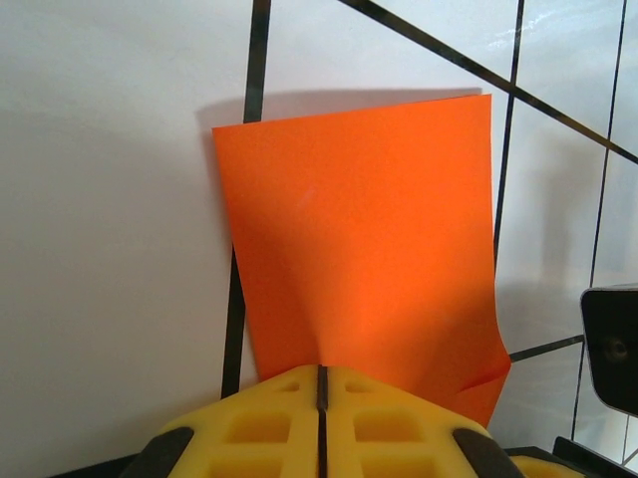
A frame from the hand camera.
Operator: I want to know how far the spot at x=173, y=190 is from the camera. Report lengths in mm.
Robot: The spot at x=173, y=190 sits about 71 mm away.
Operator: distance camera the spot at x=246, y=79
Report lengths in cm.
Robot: It's about 7.8 cm away.
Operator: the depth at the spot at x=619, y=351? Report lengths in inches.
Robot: I'd estimate 5.3 in.
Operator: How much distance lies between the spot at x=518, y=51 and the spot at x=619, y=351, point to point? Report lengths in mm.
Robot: They're about 111 mm apart.
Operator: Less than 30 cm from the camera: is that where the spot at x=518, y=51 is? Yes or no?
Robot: Yes
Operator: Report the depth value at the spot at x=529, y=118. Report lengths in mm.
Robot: Roughly 148 mm.
